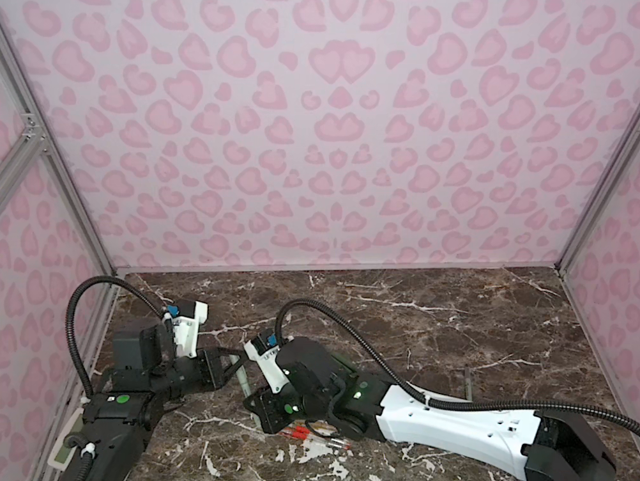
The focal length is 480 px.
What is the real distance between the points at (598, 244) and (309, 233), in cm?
69.5
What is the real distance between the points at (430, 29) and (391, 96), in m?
0.131
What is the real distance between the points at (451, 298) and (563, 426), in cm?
70.5
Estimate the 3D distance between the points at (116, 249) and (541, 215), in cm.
105.5
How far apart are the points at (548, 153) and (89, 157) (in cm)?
98.3
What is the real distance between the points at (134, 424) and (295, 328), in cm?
57.8
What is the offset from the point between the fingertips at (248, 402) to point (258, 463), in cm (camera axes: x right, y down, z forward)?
0.5, 13.4, 9.7
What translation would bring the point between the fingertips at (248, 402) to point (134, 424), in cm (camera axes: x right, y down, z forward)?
-10.3, -2.2, -24.4
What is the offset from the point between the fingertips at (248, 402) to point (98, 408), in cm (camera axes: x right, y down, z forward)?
-15.4, -3.7, -22.5
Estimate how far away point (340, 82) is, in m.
0.920
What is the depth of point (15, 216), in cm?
91.0
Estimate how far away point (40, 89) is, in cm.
91.4
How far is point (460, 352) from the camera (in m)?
1.066
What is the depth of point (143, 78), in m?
0.903
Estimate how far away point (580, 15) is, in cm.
82.8
